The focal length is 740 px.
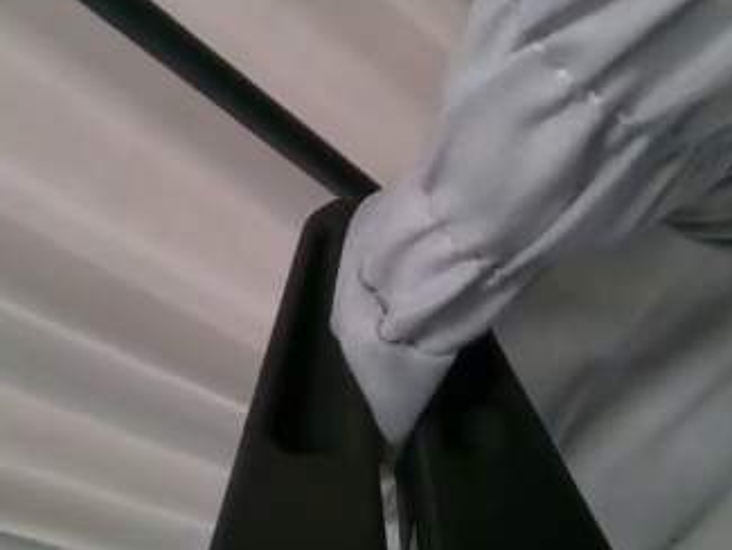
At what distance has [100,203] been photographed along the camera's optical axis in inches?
46.43

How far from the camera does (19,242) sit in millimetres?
1183

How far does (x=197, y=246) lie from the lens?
4.216 ft

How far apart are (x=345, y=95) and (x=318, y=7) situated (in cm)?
16.2

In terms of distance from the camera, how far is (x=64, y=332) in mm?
1295

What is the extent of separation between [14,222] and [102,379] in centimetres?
38.2

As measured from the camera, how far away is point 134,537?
5.656 feet

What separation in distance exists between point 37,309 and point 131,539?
743 mm

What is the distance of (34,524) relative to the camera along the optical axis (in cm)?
160.3

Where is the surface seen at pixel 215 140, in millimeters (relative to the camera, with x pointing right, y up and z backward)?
(-247, 218, -1162)

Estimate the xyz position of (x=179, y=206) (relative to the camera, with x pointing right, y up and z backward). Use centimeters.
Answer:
(-32.1, 11.8, -122.3)

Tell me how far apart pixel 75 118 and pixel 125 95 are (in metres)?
0.09

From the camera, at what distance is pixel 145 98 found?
1086 mm

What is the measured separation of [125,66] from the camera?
1045 mm

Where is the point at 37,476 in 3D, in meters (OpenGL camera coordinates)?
(-0.703, -0.430, -1.516)

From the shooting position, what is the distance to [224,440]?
1.55m
